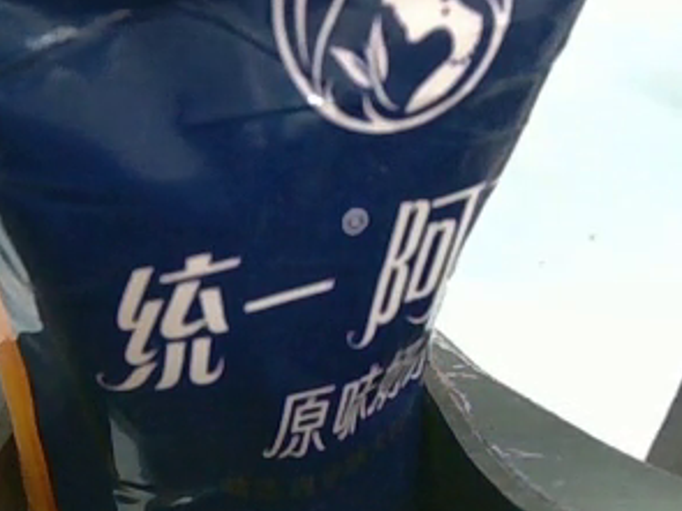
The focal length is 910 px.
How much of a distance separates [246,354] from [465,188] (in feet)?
0.072

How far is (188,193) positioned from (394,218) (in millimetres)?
17

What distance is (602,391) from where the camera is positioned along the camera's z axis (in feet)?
1.237

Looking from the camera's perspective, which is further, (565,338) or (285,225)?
(565,338)

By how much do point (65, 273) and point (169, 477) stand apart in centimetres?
2.5

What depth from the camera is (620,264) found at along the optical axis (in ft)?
1.298

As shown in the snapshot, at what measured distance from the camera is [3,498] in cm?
8.4

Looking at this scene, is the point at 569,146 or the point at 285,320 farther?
the point at 569,146

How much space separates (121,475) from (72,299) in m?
0.022

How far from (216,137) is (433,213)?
0.81 inches

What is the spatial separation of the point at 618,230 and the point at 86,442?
354 millimetres

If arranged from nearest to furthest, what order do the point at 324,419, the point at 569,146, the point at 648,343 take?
1. the point at 324,419
2. the point at 648,343
3. the point at 569,146

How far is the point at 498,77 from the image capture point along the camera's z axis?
6.7cm

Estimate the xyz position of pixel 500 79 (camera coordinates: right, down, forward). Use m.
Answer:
(0.012, -0.013, 0.067)

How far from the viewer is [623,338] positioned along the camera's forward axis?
0.384 m

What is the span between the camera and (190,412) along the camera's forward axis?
7.5cm

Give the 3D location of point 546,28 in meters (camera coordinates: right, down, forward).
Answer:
(0.015, -0.017, 0.067)

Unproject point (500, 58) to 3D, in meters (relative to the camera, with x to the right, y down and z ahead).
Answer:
(0.011, -0.014, 0.066)

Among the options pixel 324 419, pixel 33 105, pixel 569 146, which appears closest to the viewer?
pixel 33 105

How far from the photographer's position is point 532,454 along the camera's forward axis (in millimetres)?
89

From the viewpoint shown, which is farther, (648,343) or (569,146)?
(569,146)

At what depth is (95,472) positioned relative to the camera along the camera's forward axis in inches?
3.15

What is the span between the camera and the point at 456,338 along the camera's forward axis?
1.267ft
